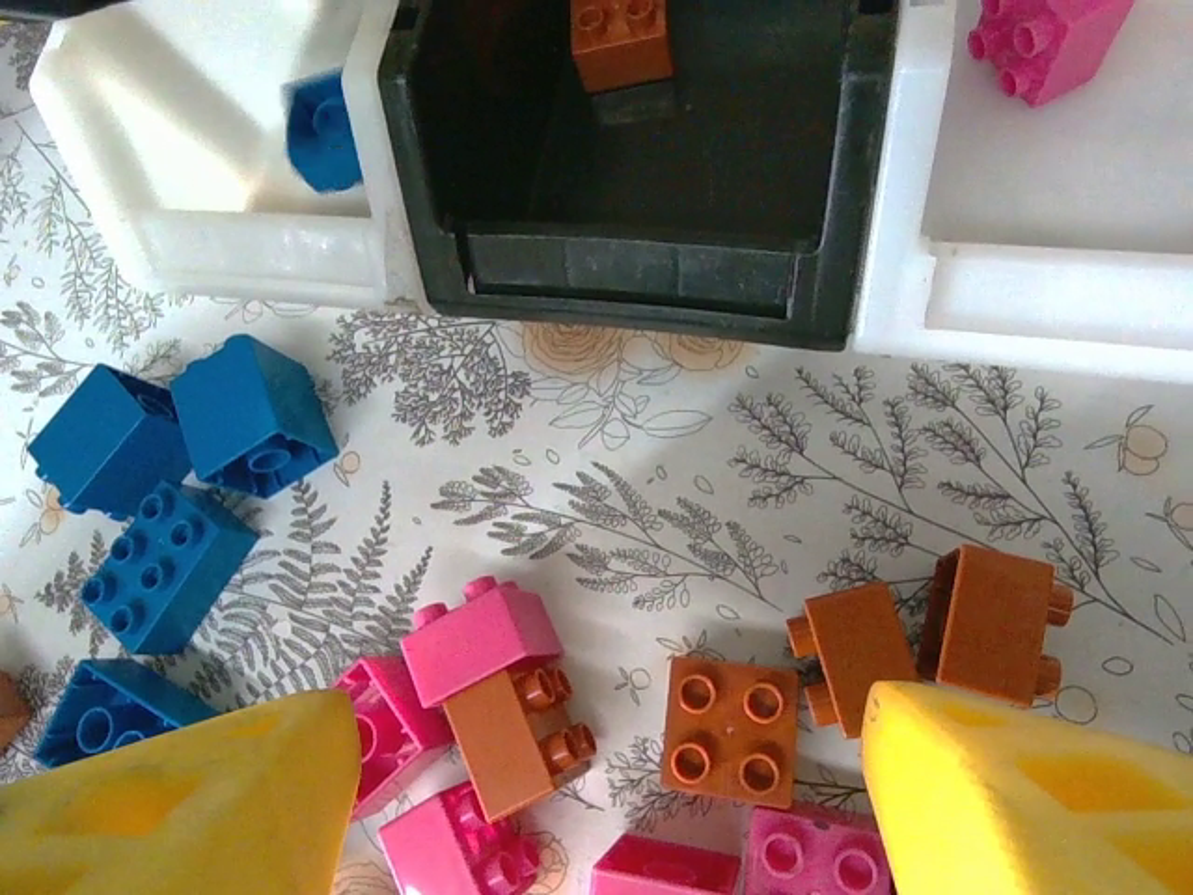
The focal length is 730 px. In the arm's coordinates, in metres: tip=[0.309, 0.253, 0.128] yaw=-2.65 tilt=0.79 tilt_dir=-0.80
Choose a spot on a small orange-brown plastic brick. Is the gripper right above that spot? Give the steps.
Small orange-brown plastic brick: at (731, 713)
Where the gripper would land: (707, 702)
Error right in the picture ~ 0.005 m
Error up in the picture ~ -0.003 m
Picture right, in the arm's axes = (cos(yaw), sin(yaw)) = (cos(-2.65), sin(-2.65)) = (-0.882, -0.472)
Picture up, in the arm's axes = (-sin(yaw), cos(yaw)) = (0.472, -0.882)
Move = error right * picture right + error up * picture up = 0.005 * (-0.882, -0.472) + (-0.003) * (0.472, -0.882) = (-0.006, 0.000) m
Target = tip + move = (0.309, 0.253) + (-0.006, 0.000) = (0.303, 0.253) m
Length of the move = sqrt((-0.006)**2 + 0.000**2) = 0.006 m
Lined up (within 0.02 m)? 0.006 < 0.02, so yes
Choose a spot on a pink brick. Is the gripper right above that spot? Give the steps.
Pink brick: at (440, 847)
Where the gripper would land: (707, 702)
Error right in the picture ~ -0.065 m
Error up in the picture ~ -0.033 m
Picture right, in the arm's axes = (cos(yaw), sin(yaw)) = (cos(-2.65), sin(-2.65)) = (-0.882, -0.472)
Picture up, in the arm's axes = (-sin(yaw), cos(yaw)) = (0.472, -0.882)
Move = error right * picture right + error up * picture up = -0.065 * (-0.882, -0.472) + (-0.033) * (0.472, -0.882) = (0.042, 0.060) m
Target = tip + move = (0.309, 0.253) + (0.042, 0.060) = (0.351, 0.313) m
Length of the move = sqrt(0.042**2 + 0.060**2) = 0.073 m
Lined up (within 0.02 m)? 0.073 >= 0.02, so no
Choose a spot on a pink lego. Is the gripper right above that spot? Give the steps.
Pink lego: at (1046, 47)
Where the gripper would land: (707, 702)
Error right in the picture ~ 0.104 m
Error up in the picture ~ 0.168 m
Picture right, in the arm's axes = (cos(yaw), sin(yaw)) = (cos(-2.65), sin(-2.65)) = (-0.882, -0.472)
Picture up, in the arm's axes = (-sin(yaw), cos(yaw)) = (0.472, -0.882)
Move = error right * picture right + error up * picture up = 0.104 * (-0.882, -0.472) + 0.168 * (0.472, -0.882) = (-0.012, -0.197) m
Target = tip + move = (0.309, 0.253) + (-0.012, -0.197) = (0.297, 0.056) m
Length of the move = sqrt((-0.012)**2 + (-0.197)**2) = 0.197 m
Lined up (within 0.02 m)? 0.197 >= 0.02, so no
